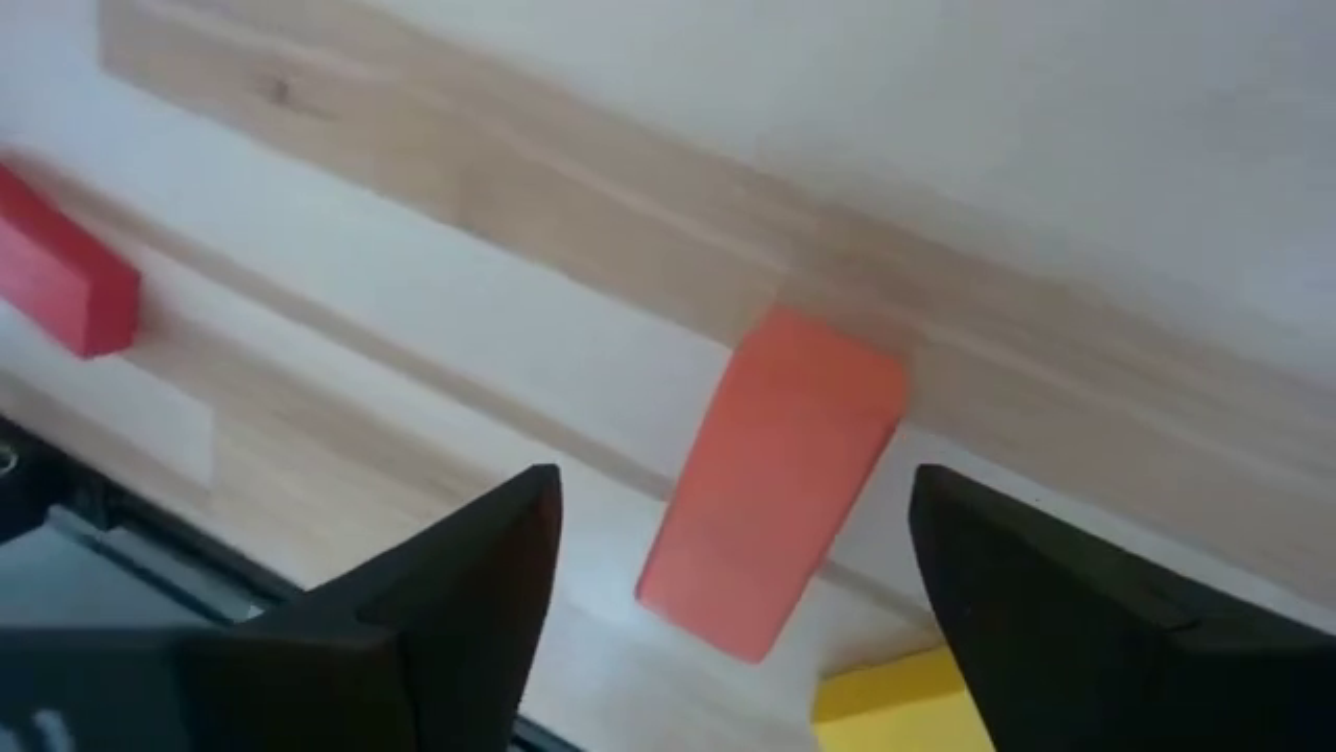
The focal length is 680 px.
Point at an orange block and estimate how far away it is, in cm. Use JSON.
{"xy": [804, 414], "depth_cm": 11.4}
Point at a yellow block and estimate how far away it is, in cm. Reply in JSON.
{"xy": [898, 707], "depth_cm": 15.0}
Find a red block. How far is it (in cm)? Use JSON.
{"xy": [67, 283], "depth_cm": 17.8}
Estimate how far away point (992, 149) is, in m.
0.116
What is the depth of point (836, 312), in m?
0.134
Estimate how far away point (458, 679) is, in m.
0.069
